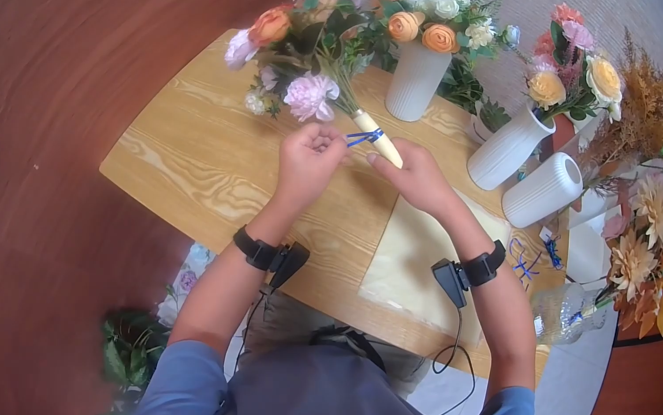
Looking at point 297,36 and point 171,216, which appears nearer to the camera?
point 297,36

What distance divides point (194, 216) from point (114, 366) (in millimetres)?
730

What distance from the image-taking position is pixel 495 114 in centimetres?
52.1

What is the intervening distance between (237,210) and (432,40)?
1.452ft

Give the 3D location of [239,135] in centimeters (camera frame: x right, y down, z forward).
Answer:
(-19.5, -15.5, 54.3)

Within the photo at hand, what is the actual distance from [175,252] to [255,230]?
95.3cm

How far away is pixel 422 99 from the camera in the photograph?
0.54 metres

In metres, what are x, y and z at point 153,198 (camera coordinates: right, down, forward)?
(-0.364, -0.020, 0.471)

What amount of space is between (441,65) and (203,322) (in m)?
0.59

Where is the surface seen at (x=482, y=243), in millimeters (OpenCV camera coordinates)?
(191, 44, 302)

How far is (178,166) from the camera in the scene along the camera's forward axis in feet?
1.67

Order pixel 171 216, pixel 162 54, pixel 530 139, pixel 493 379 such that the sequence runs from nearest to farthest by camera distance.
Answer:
pixel 493 379 < pixel 530 139 < pixel 171 216 < pixel 162 54

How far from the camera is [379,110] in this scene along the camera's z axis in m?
0.60

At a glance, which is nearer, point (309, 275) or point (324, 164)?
point (324, 164)

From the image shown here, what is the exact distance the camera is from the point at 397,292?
442 mm

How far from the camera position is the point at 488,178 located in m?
0.52

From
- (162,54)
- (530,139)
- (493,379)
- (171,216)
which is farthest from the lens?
(162,54)

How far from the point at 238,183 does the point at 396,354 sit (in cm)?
52.3

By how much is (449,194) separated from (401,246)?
179 millimetres

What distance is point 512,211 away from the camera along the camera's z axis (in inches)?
20.17

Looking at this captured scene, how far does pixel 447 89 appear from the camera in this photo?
3.998 ft

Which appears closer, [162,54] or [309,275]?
[309,275]

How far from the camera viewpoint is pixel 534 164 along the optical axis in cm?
56.5
